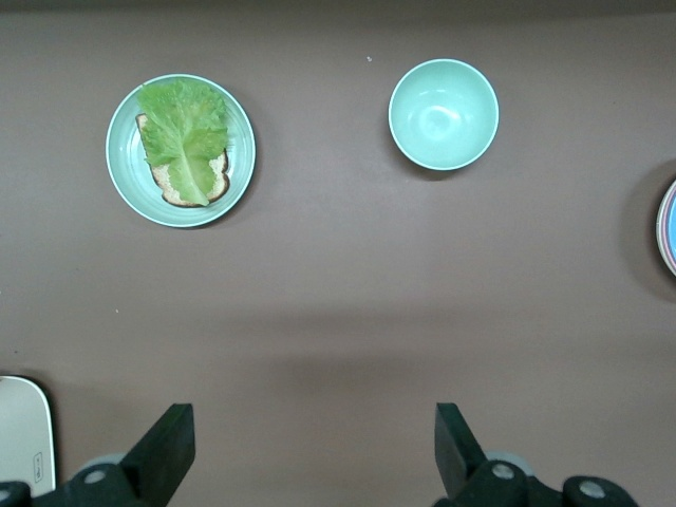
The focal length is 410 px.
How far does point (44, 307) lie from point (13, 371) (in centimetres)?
10.5

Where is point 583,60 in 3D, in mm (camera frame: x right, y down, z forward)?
(323, -263, 541)

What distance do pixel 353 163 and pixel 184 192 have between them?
0.733 feet

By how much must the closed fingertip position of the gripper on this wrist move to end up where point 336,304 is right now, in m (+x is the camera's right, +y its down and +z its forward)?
(0.004, 0.002, 0.403)

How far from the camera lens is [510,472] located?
0.102 metres

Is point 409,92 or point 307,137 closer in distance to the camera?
point 409,92

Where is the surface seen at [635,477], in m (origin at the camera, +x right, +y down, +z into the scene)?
(0.413, 0.309, 0.572)

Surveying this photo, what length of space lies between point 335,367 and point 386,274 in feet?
0.485

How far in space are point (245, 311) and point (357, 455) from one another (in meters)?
0.260

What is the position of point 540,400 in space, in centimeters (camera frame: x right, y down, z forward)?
(27.9, 20.0, 56.9)

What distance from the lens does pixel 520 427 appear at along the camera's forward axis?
1.876 ft

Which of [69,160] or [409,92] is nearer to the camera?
[409,92]

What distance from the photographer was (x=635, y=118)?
544 millimetres

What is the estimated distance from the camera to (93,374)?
583mm

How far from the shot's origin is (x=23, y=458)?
1.905 feet

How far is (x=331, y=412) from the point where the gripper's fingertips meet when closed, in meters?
0.440

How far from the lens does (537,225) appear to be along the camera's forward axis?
0.555 metres

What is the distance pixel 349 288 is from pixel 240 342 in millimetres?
171

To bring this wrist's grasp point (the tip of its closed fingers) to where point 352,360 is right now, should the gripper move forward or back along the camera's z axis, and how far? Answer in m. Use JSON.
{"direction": "forward", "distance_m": 0.407}

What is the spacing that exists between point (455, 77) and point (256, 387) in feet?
1.619

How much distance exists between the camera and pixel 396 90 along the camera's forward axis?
1.647ft

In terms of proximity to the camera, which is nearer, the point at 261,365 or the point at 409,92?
the point at 409,92

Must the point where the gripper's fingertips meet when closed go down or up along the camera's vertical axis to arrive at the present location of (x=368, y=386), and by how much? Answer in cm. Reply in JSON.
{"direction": "down", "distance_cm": 11.7}

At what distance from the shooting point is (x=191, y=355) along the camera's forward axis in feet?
1.895

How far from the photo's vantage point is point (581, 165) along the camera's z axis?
54.9cm
